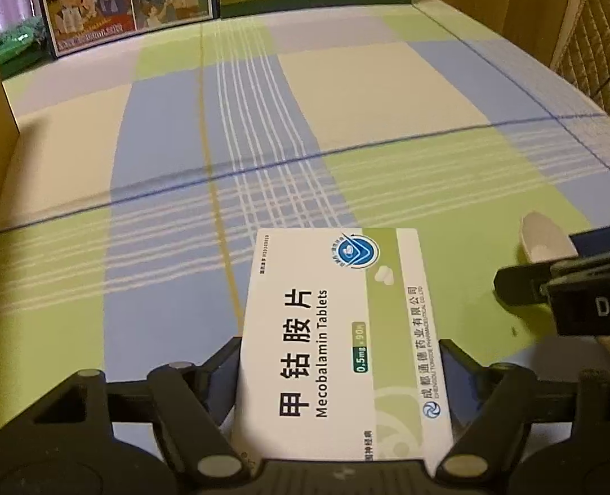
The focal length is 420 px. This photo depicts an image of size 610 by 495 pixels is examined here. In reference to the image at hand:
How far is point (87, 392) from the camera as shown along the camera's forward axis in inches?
3.21

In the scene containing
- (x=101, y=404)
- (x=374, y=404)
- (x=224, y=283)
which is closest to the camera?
(x=101, y=404)

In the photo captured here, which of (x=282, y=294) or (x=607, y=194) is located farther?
(x=607, y=194)

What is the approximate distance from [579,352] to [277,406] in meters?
0.152

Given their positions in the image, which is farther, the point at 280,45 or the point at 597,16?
the point at 597,16

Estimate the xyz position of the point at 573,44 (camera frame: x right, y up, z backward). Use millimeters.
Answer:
(573, 448, -699)

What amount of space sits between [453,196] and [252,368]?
0.176m

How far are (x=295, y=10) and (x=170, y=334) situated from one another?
46.9 centimetres

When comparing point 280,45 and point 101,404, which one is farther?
point 280,45

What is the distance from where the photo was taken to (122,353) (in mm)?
184

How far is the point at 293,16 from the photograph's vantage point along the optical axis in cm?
48.0

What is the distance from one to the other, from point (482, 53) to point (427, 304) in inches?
15.21

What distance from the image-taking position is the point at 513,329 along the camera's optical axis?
185mm

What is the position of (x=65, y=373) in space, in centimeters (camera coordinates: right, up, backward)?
(-11.8, -6.1, -17.5)

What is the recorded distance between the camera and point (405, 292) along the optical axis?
0.511 ft

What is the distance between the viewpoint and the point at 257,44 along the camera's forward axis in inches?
16.34

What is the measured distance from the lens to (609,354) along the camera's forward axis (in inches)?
6.68

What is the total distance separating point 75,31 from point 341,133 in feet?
1.286

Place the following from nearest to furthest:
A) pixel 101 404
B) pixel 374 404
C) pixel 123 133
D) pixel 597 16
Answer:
1. pixel 101 404
2. pixel 374 404
3. pixel 123 133
4. pixel 597 16

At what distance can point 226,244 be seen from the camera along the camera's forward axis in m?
0.229

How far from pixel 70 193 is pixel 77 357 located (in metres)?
0.133

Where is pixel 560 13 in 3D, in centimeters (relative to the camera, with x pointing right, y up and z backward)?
(60.2, 56.9, -75.9)

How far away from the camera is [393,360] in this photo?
0.137 meters
